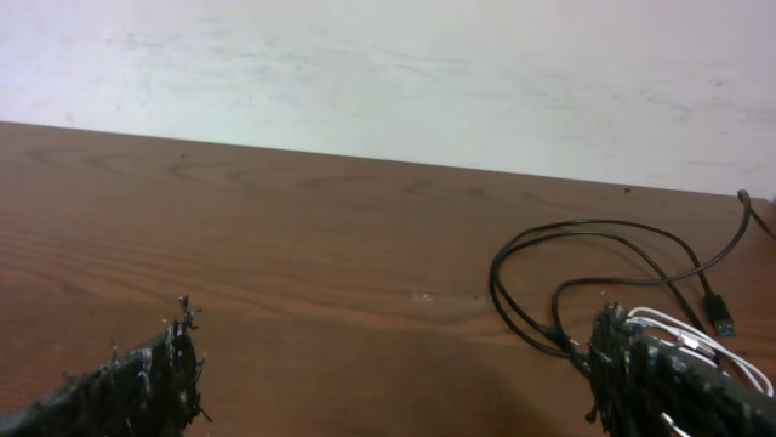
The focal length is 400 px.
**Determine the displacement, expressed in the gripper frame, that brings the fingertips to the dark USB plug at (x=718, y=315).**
30.0 centimetres to the right; 15.6 centimetres down; 21.4 centimetres forward.

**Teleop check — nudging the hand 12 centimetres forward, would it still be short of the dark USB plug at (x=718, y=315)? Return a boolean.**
True

